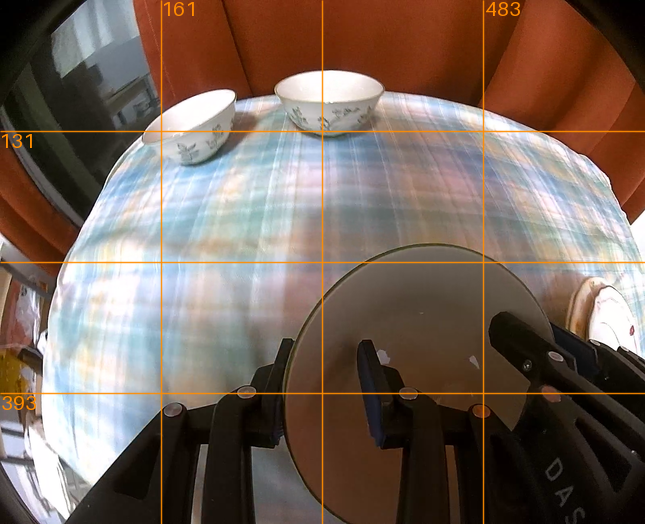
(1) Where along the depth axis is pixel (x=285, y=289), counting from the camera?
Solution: 18.7 centimetres
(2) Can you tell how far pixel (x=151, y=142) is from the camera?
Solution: 20.5 centimetres
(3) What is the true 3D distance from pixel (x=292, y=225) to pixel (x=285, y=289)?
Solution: 6.0 centimetres
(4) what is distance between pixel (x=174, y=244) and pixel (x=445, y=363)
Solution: 24.2 centimetres
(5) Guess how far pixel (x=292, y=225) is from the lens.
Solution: 21.2 centimetres
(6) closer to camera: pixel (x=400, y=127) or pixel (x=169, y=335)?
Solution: pixel (x=169, y=335)
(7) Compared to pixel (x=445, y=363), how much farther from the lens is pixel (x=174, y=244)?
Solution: 9.1 centimetres
